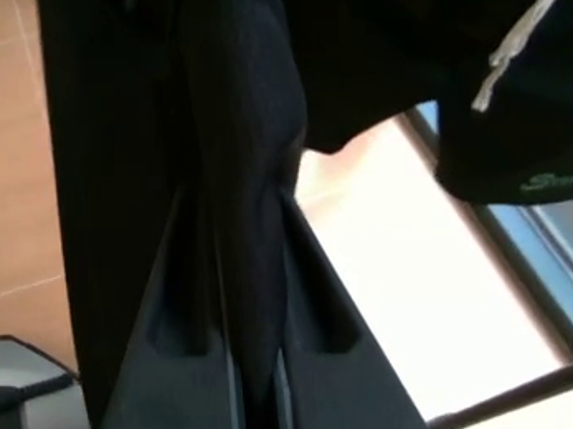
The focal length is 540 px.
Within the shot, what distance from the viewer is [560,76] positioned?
0.53m

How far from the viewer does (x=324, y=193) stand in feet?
4.34

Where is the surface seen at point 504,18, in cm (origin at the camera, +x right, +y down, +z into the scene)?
(16.8, -15.4, 45.4)

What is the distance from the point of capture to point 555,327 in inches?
49.02

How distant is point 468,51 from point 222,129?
0.45 meters

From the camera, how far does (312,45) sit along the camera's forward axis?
519 mm

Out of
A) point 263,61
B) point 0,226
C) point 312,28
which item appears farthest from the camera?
point 0,226

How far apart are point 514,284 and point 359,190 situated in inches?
15.38

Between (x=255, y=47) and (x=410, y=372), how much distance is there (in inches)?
44.22

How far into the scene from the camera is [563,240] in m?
1.35

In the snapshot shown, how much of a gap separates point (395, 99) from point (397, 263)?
727 mm

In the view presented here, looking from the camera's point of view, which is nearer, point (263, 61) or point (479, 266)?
point (263, 61)

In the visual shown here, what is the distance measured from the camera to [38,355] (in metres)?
0.83

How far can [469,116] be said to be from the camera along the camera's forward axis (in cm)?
58.1

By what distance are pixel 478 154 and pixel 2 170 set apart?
3.561 ft

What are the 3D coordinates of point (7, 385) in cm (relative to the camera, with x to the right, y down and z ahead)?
(-45.0, 27.9, 79.7)

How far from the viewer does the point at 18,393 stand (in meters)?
0.80

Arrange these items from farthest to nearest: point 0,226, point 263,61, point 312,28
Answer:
point 0,226, point 312,28, point 263,61

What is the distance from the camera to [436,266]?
1.27 m

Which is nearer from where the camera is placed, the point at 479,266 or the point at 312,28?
the point at 312,28

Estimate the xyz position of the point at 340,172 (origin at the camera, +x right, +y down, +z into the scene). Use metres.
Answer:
(0.126, -0.103, 1.361)

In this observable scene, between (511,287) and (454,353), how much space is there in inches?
8.37
